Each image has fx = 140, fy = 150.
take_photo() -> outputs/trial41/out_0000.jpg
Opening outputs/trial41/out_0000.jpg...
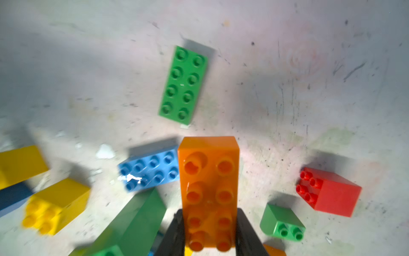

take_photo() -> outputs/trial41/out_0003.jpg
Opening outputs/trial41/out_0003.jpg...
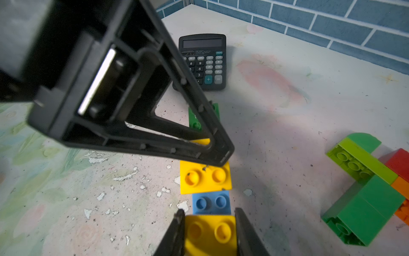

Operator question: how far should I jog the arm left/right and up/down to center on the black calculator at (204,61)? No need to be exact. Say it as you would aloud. left: one centimetre; up: eight centimetres
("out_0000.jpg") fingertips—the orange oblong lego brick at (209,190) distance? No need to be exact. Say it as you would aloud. three centimetres
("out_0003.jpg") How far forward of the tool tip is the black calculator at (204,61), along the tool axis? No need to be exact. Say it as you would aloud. thirty-two centimetres
